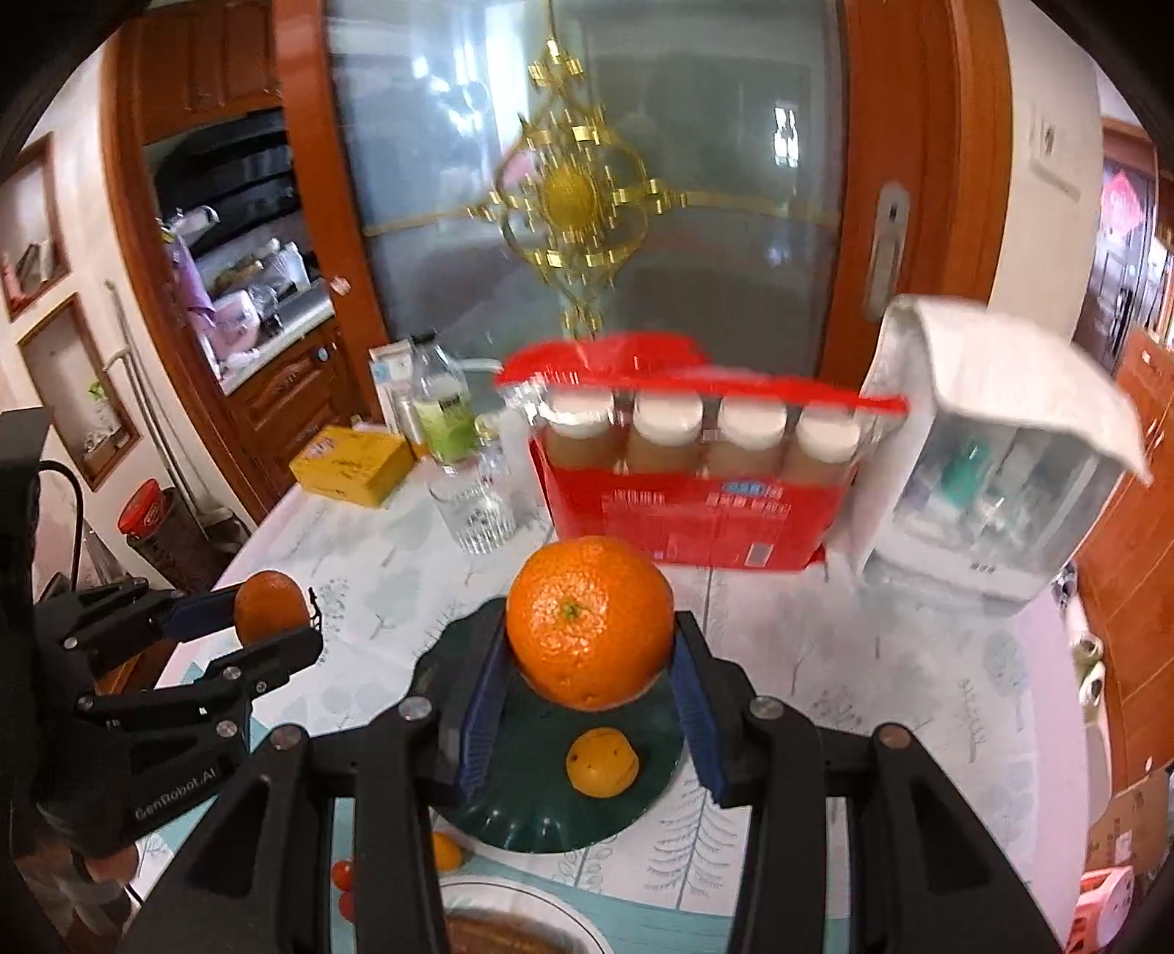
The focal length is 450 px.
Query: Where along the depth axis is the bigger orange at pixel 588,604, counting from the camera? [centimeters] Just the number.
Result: 10.6
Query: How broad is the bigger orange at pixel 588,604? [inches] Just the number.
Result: 1.7
